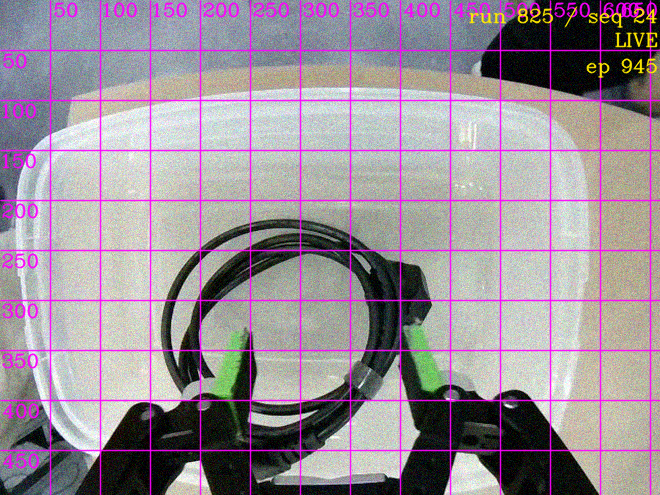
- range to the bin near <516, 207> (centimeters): 21.0
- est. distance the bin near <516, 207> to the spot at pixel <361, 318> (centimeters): 13.8
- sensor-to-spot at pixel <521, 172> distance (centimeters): 19.3
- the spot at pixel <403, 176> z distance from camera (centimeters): 26.0
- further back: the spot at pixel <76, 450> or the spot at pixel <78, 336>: spot at pixel <76, 450>
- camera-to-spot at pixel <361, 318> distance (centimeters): 27.8
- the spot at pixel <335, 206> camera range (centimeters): 27.1
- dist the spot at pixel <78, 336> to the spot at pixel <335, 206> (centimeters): 21.5
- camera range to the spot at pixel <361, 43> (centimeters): 110.2
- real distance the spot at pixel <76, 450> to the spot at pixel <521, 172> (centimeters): 178.2
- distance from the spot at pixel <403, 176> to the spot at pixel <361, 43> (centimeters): 105.9
